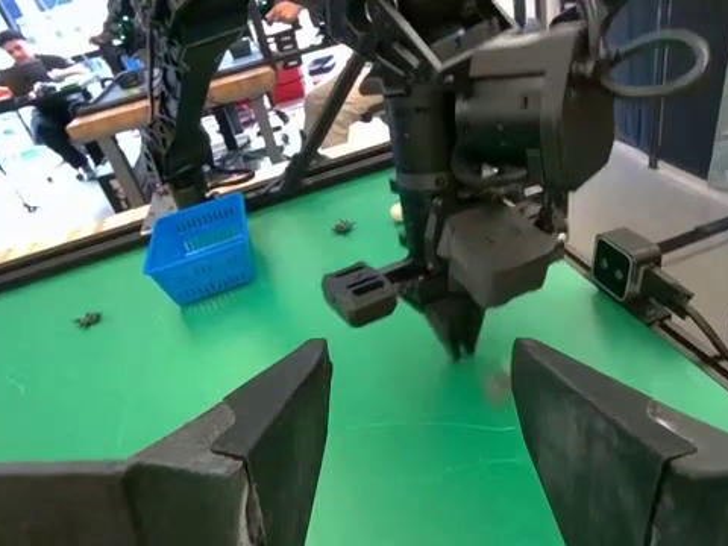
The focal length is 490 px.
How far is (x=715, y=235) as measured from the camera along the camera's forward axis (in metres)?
1.62

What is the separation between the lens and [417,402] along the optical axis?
36.2 centimetres

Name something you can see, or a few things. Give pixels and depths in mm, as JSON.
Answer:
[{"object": "person", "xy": [18, 56], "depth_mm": 3186}]

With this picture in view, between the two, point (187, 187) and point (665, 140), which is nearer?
point (187, 187)

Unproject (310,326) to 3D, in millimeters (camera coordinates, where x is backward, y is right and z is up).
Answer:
(-472, -51, -52)

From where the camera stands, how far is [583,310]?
402 mm

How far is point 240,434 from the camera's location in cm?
6.5

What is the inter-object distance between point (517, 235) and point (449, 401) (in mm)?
133

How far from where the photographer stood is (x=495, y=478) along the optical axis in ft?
0.96

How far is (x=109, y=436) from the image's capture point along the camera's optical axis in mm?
408

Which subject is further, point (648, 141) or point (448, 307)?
point (648, 141)

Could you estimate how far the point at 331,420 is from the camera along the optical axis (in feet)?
1.21

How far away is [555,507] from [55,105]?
4.01 m

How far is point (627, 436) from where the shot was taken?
63mm

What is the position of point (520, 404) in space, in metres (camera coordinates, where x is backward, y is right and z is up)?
(-0.098, 0.032, -0.027)

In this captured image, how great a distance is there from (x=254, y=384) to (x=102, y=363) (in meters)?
0.49

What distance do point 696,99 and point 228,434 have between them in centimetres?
222.6

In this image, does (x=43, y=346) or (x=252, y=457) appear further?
(x=43, y=346)
